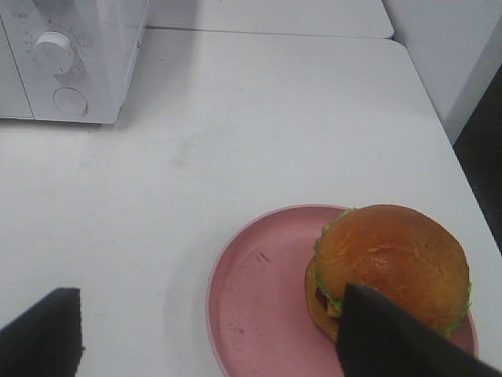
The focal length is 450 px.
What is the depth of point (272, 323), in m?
0.368
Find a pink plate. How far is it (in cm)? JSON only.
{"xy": [257, 310], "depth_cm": 37.5}
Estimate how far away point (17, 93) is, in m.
0.493
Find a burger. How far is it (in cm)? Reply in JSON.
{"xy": [388, 270], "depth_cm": 28.2}
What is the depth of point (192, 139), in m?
0.528
